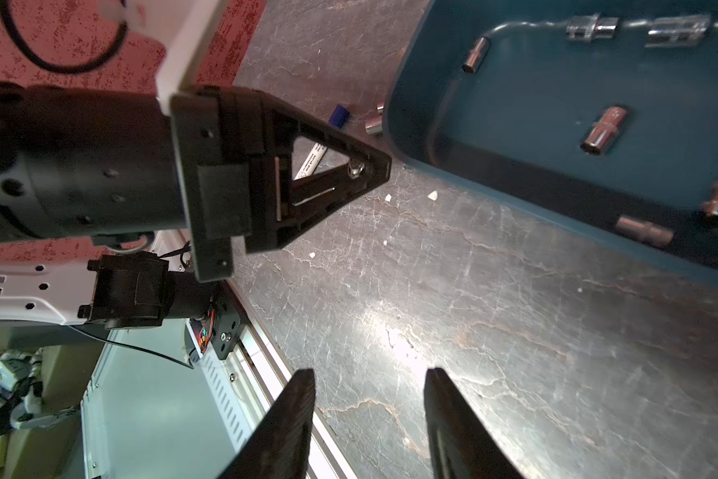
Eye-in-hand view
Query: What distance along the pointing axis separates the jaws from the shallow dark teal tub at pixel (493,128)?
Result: 18.4 centimetres
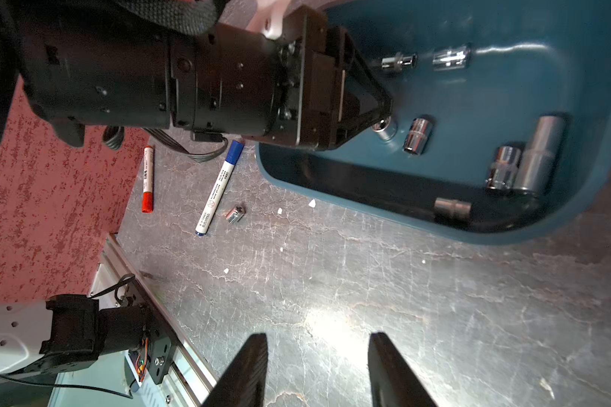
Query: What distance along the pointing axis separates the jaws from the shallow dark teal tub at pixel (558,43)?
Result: 14.2 centimetres
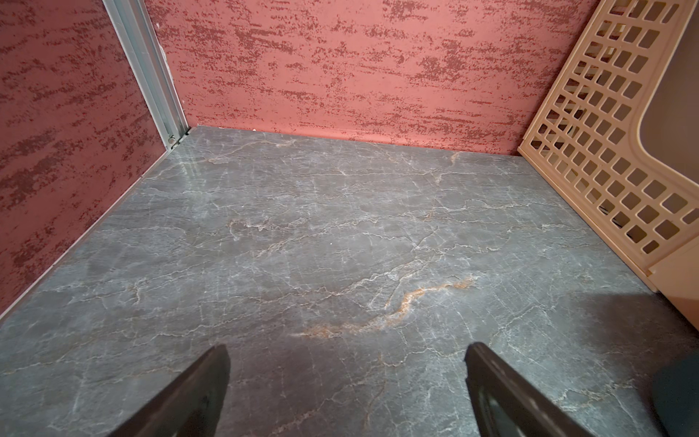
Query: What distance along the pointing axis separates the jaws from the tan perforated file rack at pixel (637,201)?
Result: 18.7 centimetres
